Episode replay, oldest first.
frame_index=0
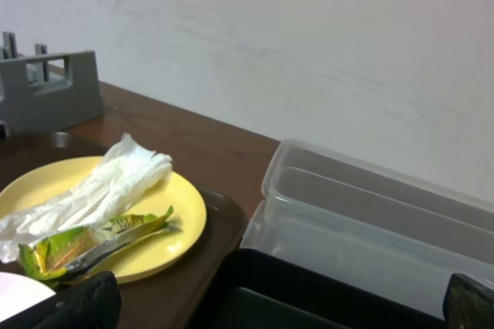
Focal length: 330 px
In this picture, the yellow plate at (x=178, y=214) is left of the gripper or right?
left

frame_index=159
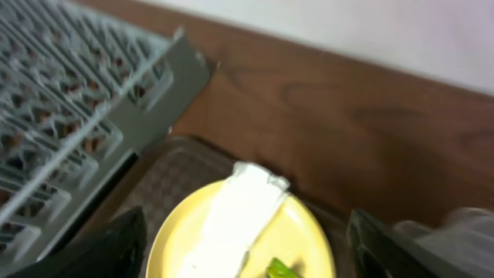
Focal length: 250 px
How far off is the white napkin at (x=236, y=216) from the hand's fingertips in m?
0.180

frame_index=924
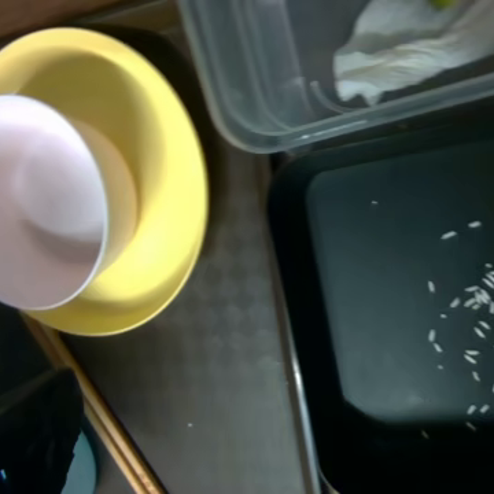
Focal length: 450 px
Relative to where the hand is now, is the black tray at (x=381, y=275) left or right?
right

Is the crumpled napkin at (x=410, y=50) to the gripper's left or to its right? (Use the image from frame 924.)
right

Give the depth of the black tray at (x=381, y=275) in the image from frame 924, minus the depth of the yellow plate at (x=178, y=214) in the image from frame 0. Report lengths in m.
-0.114

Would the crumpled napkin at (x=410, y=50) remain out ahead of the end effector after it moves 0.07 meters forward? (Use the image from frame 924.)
Yes.

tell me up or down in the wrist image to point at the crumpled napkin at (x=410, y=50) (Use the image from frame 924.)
up

